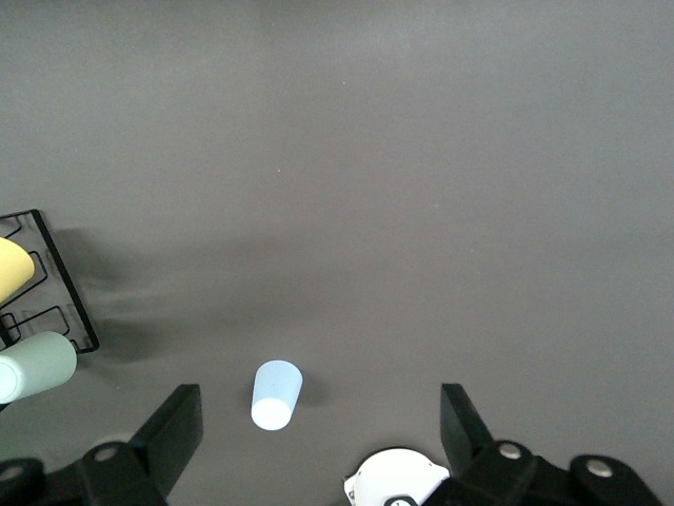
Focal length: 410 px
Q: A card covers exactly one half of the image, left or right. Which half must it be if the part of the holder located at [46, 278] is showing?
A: Right.
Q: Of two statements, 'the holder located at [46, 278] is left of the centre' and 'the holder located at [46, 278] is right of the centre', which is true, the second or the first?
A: The first.
